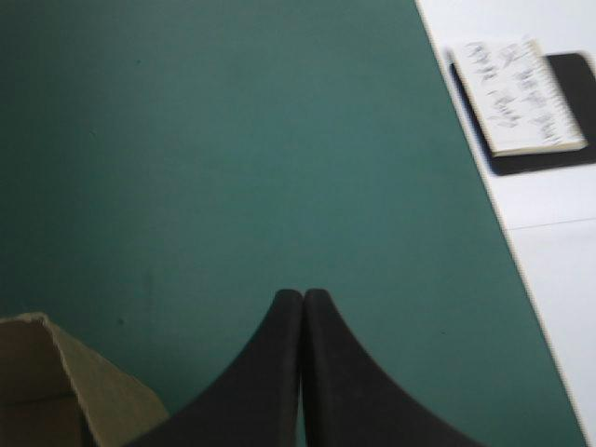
the spot at pixel (516, 358) vs the notepad located at (516, 97) closest:
The spot at pixel (516, 358).
the spot at pixel (543, 79) vs the spot at pixel (343, 210) closest:
The spot at pixel (343, 210).
the spot at pixel (208, 239) vs the spot at pixel (552, 167) closest:
The spot at pixel (208, 239).
straight-line distance the spot at pixel (552, 167) to the spot at pixel (543, 79):
5.1 inches.
the spot at pixel (205, 167) range from camera:
16.9 inches.
viewer distance to the spot at pixel (55, 139):
17.2 inches.
dist the spot at pixel (208, 239) to the notepad located at (516, 97):
18.4 inches.
